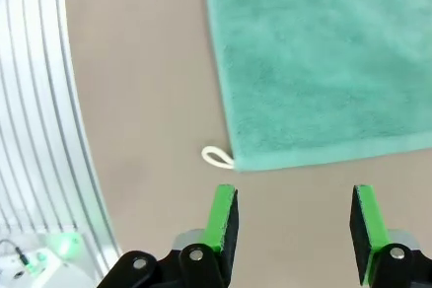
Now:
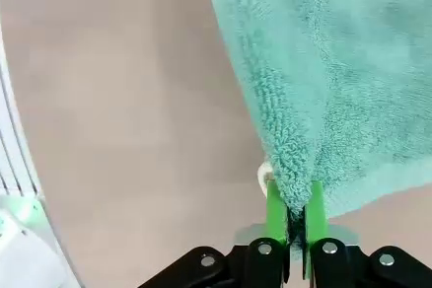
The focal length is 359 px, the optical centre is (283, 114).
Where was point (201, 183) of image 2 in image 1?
[225, 177]
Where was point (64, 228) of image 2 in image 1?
[120, 231]
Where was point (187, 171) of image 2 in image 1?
[215, 169]
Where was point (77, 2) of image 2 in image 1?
[136, 61]
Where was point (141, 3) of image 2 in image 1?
[180, 60]
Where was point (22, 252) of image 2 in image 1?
[64, 280]
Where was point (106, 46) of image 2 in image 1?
[157, 89]
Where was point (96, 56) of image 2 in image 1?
[150, 96]
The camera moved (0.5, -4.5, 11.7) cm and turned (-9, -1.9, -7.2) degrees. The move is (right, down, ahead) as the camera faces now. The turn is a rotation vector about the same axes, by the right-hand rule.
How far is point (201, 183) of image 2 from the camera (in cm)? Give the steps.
Match in image 1: (225, 177)
Lens distortion: small
With the camera's turn undone = (225, 177) rotated by (9, 1.9, 7.2) degrees = (234, 113)
Parallax in y = 113 − 183 = -70 px
Pixels from centre = 113 − 114 = -1 px
Depth = (focal length × move down − pixels from centre × move ahead) / parallax = (359 × (-4.5) − (-1) × 11.7) / (-70) = (-1615.5 − (-11.7)) / (-70) = -1603.8 / (-70) = 22.9 cm
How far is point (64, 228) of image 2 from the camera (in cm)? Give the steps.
Match in image 1: (120, 231)
Lens distortion: too large to triangulate
Estimated depth ≈ 24.3 cm
